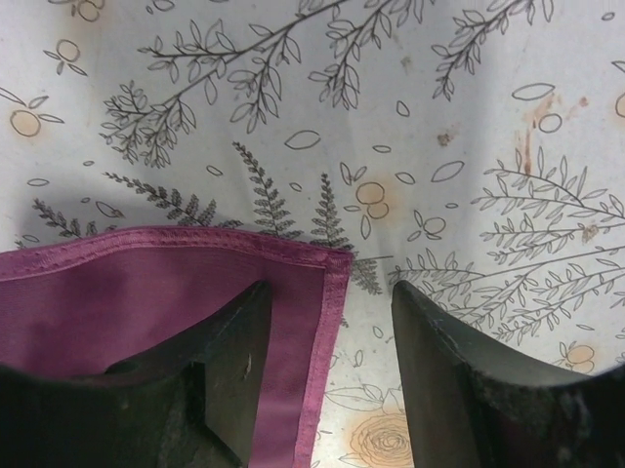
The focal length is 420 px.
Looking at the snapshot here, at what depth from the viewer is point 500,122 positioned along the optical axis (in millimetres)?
120

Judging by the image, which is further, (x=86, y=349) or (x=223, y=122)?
(x=86, y=349)

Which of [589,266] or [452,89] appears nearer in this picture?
[452,89]

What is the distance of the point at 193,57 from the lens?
11.7 centimetres

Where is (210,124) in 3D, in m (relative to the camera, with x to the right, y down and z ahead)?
(-0.030, -0.032, 0.126)

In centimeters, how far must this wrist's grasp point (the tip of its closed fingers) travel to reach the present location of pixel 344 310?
1.2

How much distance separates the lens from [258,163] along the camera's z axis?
0.429 feet

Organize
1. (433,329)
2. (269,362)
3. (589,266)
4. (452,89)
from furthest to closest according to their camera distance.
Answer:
(269,362)
(589,266)
(452,89)
(433,329)

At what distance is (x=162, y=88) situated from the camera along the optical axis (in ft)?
0.40

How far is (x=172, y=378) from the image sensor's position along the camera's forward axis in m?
0.07

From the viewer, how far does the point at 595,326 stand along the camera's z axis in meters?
0.15

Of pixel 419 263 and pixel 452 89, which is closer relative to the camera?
pixel 452 89

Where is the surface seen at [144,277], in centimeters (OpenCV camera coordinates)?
(-5.7, 1.5, 14.5)

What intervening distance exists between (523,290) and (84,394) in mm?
143

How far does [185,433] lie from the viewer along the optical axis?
0.219ft

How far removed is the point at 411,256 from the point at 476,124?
0.156 ft

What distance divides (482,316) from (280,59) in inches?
4.44

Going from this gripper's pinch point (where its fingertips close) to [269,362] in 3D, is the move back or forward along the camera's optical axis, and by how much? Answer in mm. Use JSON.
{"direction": "forward", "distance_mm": 18}

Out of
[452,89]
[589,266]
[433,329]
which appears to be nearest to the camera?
[433,329]

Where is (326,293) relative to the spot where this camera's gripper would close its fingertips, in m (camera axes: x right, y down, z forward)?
(-0.001, 0.001, 0.000)

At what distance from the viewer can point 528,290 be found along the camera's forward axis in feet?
0.48

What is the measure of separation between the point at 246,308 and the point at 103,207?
0.06 m

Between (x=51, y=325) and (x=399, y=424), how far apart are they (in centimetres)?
14.2

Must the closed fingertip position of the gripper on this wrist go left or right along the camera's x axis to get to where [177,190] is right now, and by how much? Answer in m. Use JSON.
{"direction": "left", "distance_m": 0.050}

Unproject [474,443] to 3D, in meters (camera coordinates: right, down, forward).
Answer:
(0.024, 0.031, 0.061)

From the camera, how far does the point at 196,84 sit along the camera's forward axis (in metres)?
0.12

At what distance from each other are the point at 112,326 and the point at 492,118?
14.2cm
